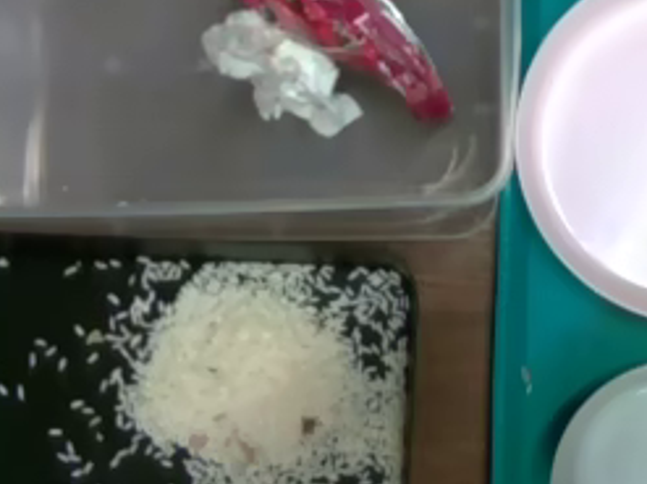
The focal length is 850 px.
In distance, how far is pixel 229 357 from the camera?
0.45 metres

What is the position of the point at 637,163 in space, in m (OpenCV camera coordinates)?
(0.160, -0.040, 0.414)

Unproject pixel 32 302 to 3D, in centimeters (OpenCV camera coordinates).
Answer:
(-14.7, 3.1, 48.9)

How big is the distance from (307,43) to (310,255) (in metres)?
0.11

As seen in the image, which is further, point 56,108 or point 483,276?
point 56,108

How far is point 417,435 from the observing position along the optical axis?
0.44 metres

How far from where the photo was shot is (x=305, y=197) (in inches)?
18.04

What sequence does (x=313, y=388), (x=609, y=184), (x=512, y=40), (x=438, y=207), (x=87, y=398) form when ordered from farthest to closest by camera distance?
(x=87, y=398), (x=313, y=388), (x=609, y=184), (x=438, y=207), (x=512, y=40)

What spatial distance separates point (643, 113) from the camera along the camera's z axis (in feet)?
1.36

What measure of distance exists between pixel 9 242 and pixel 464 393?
0.833 ft

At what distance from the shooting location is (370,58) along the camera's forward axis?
0.40 meters

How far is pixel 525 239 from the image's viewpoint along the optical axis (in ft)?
1.41

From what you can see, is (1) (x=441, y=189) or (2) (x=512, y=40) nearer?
(2) (x=512, y=40)

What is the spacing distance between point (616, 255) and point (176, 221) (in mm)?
215

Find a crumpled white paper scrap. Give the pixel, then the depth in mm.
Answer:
[281, 71], 420 mm

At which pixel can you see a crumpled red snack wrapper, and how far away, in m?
(328, 1), 0.397 m

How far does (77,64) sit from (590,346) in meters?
0.31

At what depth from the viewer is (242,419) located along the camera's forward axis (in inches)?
17.75

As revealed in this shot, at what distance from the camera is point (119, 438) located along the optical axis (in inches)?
18.59
